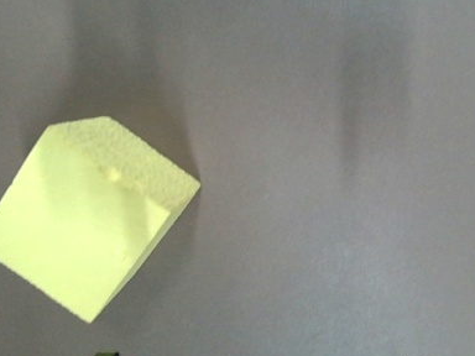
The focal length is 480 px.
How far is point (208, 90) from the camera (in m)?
0.24
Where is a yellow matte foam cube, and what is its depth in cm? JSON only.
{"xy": [93, 198], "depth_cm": 19.3}
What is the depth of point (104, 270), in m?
0.20
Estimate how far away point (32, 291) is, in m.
0.27
